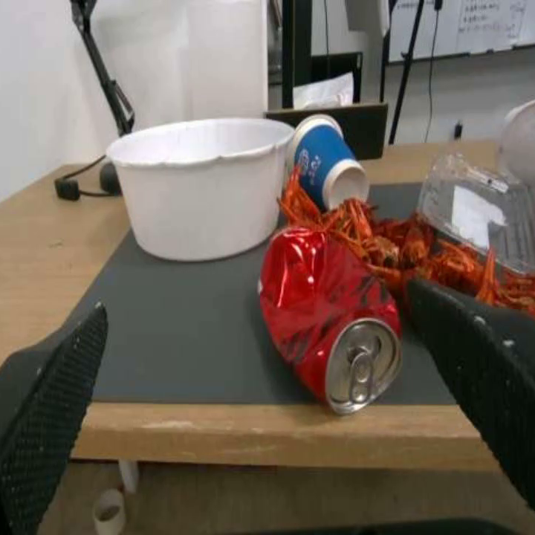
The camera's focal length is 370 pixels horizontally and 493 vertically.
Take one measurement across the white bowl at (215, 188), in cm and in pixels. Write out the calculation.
Real span ≈ 17.6 cm
Edge pixels: (125, 199), (282, 181)
Apparent span = √((282 − 125)² + (199 − 181)²) = 158 px
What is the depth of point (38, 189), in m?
0.71
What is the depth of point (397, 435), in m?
0.21
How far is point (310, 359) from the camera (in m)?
0.22
